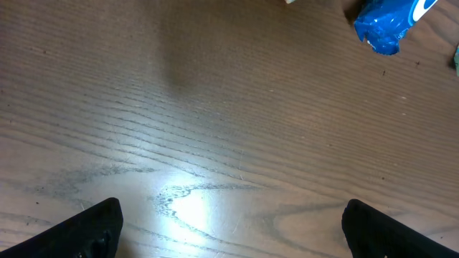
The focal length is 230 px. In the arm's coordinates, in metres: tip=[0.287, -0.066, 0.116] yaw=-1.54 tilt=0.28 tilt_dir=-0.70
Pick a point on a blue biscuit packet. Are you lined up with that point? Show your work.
Blue biscuit packet: at (388, 17)
Going straight down, the gripper lands at: (204, 131)
Error right in the picture ~ 0.144 m
Error up in the picture ~ 0.100 m
Picture right, in the arm's axes = (cos(yaw), sin(yaw)) = (cos(-1.54), sin(-1.54)) = (0.031, -1.000)
Picture up, in the arm's axes = (-sin(yaw), cos(yaw)) = (1.000, 0.031)
Move = error right * picture right + error up * picture up = 0.144 * (0.031, -1.000) + 0.100 * (1.000, 0.031) = (0.104, -0.141) m
New position = tip + move = (0.287, -0.066) + (0.104, -0.141) = (0.391, -0.207) m
Length of the move = sqrt(0.104**2 + (-0.141)**2) = 0.175 m
Lined up (within 0.02 m)? 0.175 >= 0.02, so no
